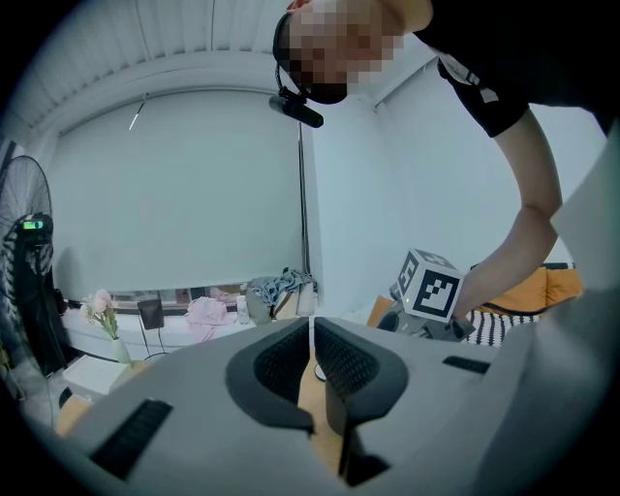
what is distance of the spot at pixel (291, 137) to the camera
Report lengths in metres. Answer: 1.040 m
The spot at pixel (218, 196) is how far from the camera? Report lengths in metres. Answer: 0.885 m
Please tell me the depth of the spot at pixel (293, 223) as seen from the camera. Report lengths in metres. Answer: 1.120 m
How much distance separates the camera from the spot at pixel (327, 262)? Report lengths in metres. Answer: 0.997 m
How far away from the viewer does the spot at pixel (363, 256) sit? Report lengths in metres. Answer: 1.125 m
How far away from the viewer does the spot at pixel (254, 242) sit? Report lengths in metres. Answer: 1.017 m
